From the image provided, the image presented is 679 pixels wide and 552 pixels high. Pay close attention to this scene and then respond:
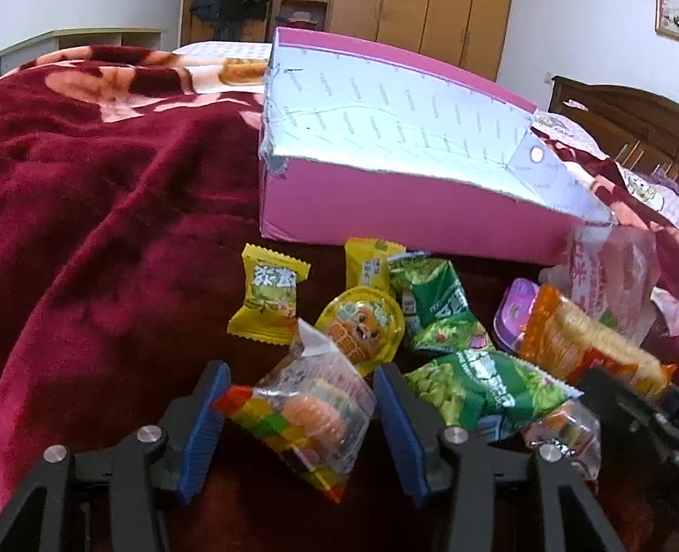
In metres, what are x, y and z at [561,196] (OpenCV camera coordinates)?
(0.220, -0.078, 0.269)

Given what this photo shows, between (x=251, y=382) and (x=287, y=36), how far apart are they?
255 mm

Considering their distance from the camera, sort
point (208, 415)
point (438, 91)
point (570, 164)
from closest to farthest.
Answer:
point (208, 415)
point (438, 91)
point (570, 164)

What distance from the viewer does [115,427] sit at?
0.274 ft

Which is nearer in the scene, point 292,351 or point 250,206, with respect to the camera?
point 292,351

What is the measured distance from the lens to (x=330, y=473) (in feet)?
0.273

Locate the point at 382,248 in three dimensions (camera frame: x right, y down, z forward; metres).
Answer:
(0.022, -0.014, 0.171)

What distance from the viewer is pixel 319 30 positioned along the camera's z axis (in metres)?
2.416

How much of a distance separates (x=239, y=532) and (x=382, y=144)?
297 mm

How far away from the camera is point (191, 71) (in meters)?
0.378

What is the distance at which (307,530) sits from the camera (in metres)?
0.081

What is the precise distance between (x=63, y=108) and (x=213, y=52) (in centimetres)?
78.9

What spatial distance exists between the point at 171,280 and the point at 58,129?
0.191m

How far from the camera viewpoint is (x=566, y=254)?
0.196m

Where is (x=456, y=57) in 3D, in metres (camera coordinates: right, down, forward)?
(1.106, -1.936, 2.397)

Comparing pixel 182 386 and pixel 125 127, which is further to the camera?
pixel 125 127

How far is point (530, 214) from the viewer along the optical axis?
16.8 cm

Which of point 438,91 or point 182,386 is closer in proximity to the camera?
point 182,386

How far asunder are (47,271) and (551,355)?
0.801 ft

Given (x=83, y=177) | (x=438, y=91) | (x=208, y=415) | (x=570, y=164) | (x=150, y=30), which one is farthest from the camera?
(x=150, y=30)

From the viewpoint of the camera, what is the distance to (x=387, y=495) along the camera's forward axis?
9.5cm

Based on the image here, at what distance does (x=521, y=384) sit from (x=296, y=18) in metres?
3.304

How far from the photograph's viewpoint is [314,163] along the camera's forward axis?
0.140 meters
